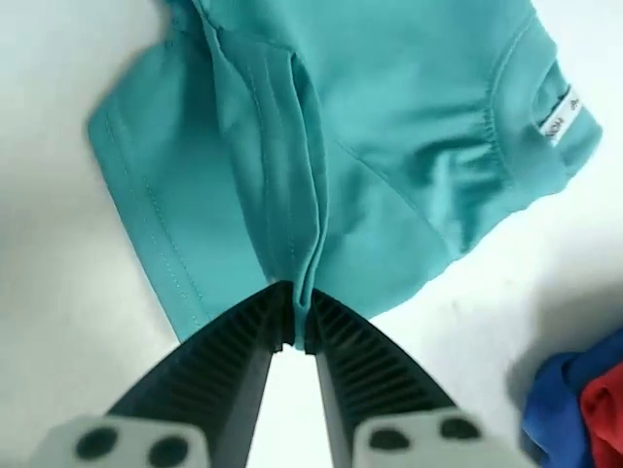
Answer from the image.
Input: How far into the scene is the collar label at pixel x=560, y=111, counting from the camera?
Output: About 203 mm
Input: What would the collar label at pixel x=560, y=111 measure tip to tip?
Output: About 24 mm
